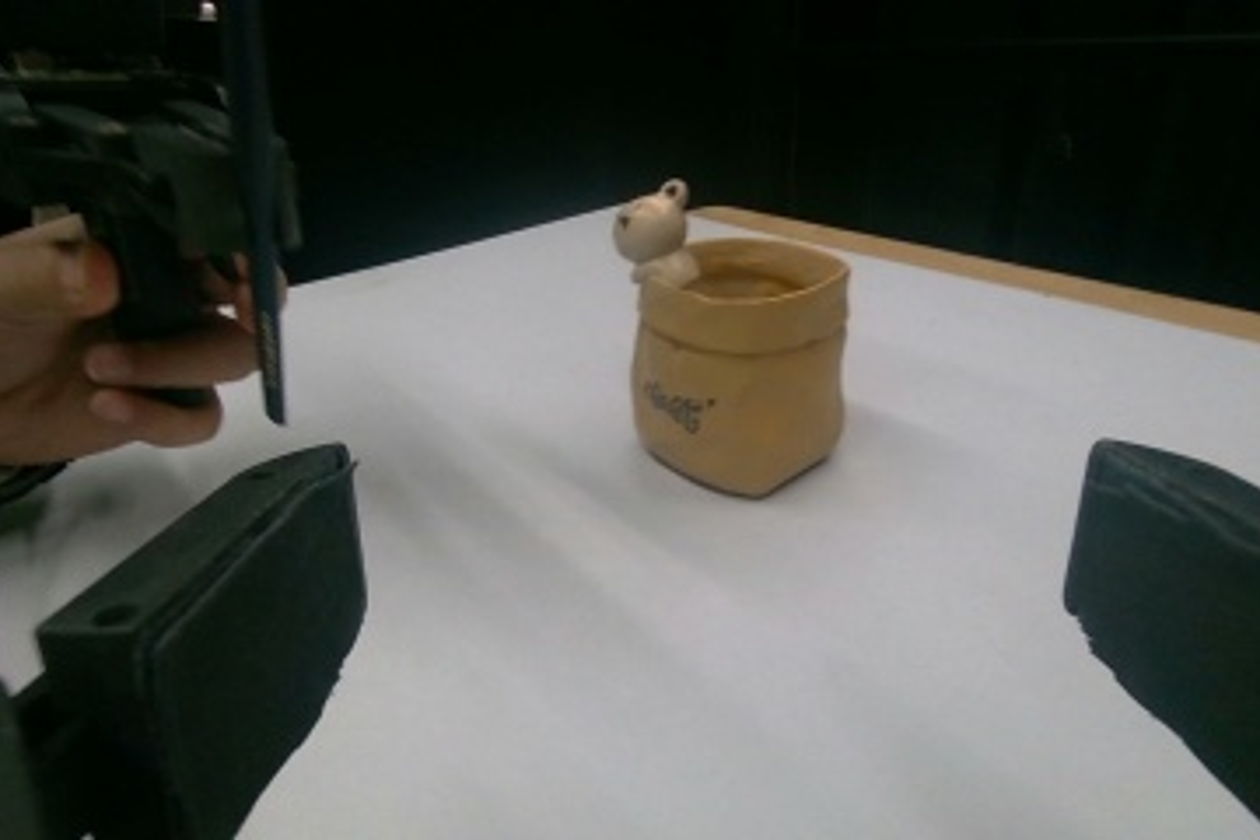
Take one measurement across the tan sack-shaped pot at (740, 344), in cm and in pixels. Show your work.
Real span: about 7.5 cm
Edges: (635, 362), (838, 371)
Span in pixels = sqrt((838 - 635)^2 + (371 - 362)^2) = 203 px
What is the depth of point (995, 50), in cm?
116.6
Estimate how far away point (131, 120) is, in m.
0.224
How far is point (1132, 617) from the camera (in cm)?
8.1
